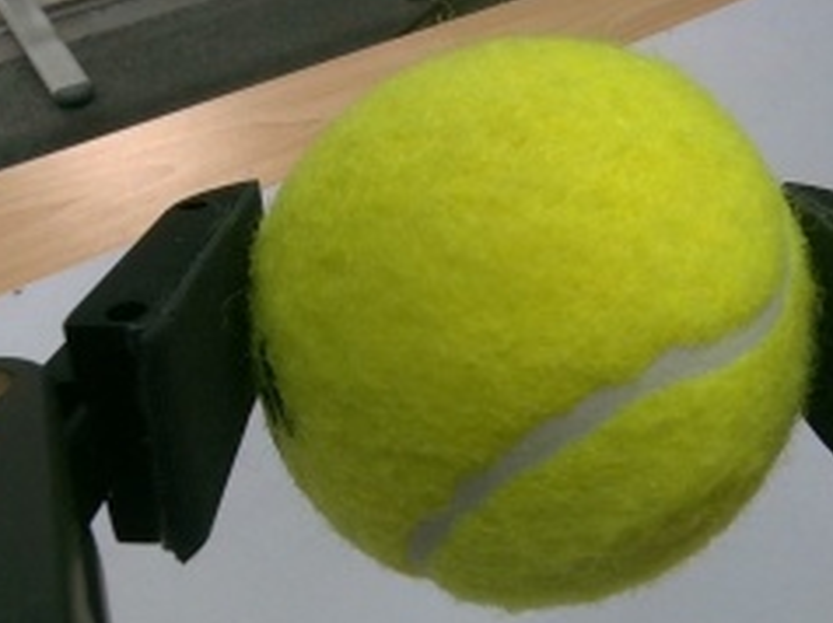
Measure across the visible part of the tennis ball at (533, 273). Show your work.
Physical size ≈ 5.3 cm
Edge pixels: (533, 40), (533, 607)
Apparent size = 607 − 40 = 567 px
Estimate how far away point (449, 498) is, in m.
0.063
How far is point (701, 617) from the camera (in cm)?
25.3
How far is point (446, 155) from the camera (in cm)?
6.1
